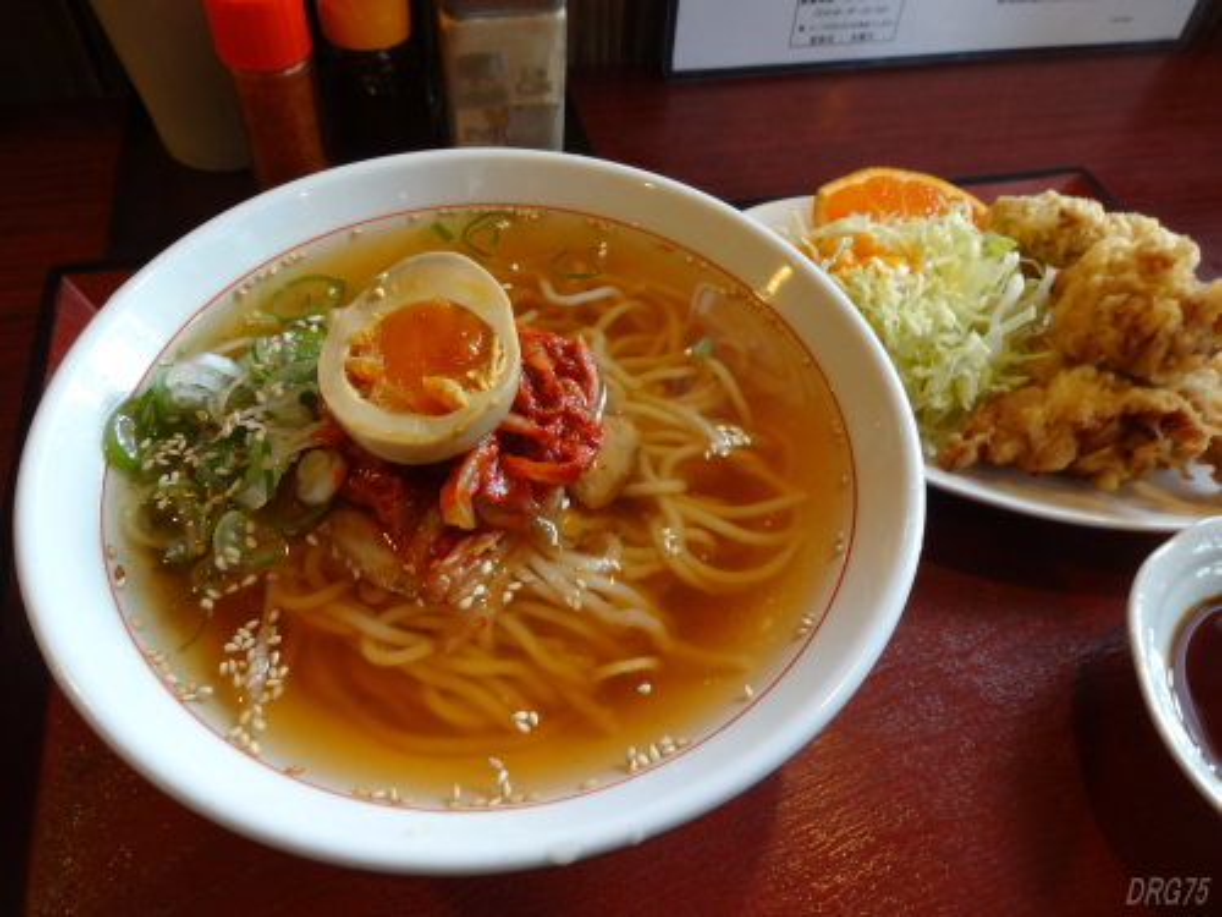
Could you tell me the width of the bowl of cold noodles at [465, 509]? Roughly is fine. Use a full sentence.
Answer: The real-world width of the bowl of cold noodles at [465, 509] is close to 210 mm.
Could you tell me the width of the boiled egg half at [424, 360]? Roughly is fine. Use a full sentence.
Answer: The boiled egg half at [424, 360] is roughly 44 mm across.
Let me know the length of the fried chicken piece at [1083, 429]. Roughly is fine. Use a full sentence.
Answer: In real life, the fried chicken piece at [1083, 429] is about 75 mm long.
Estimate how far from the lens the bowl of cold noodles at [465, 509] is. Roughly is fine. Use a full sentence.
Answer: The bowl of cold noodles at [465, 509] appears at a camera distance of 230 mm.
